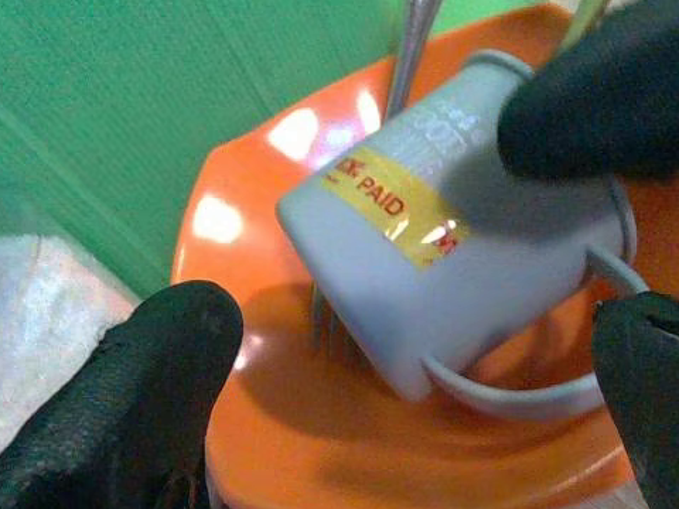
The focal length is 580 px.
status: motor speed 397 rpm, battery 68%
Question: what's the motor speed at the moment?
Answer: the motor speed is 397 rpm.

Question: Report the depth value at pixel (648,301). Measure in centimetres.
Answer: 8.5

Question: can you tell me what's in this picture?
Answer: a pale grey mug with a yellow paid sticker lies on its side on an orange plate with some cutlery, with black gripper fingers around it and a green surface behind.

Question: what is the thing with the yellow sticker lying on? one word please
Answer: plate

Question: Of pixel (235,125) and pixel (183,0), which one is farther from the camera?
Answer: pixel (235,125)

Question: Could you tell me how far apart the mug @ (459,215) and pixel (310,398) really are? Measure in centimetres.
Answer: 7.8

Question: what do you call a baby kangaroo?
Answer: a joey

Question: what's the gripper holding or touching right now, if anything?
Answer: maybe the mug, hard to be sure

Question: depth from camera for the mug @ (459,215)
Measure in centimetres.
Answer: 16.2

